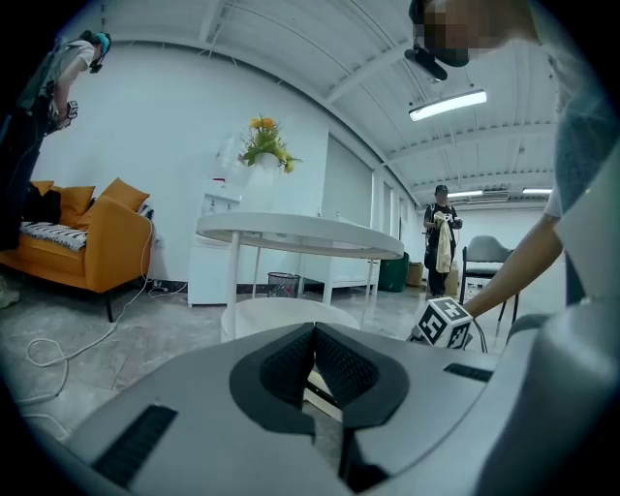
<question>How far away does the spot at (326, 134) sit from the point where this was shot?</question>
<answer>6.2 ft</answer>
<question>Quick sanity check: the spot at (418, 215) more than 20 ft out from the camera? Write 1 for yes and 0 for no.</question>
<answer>0</answer>
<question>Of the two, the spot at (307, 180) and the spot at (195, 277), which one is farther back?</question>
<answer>The spot at (307, 180)</answer>
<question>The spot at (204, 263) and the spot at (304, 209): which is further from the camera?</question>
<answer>The spot at (304, 209)</answer>
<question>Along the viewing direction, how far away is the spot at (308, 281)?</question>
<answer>5.6 ft</answer>
